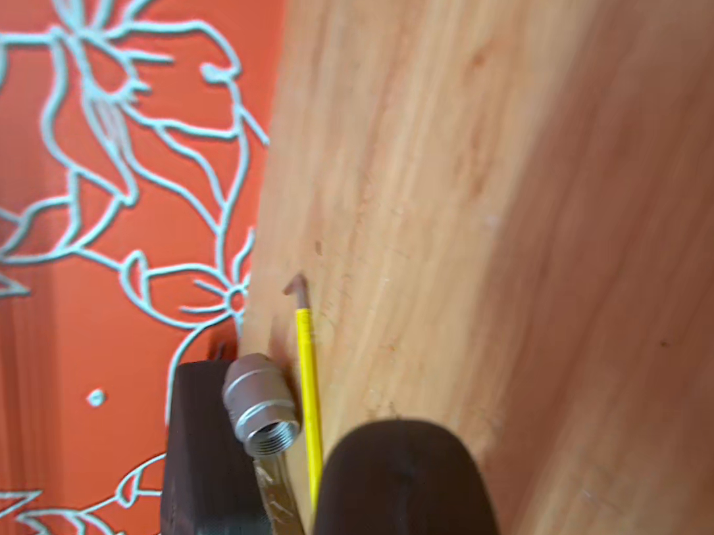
the grey threaded metal fitting @ (260, 405), width 0.045 m
Before I go further, how long is the grey threaded metal fitting @ (260, 405)? 0.070 m
What's the distance from my viewpoint to the black case @ (216, 528)? 0.329 m
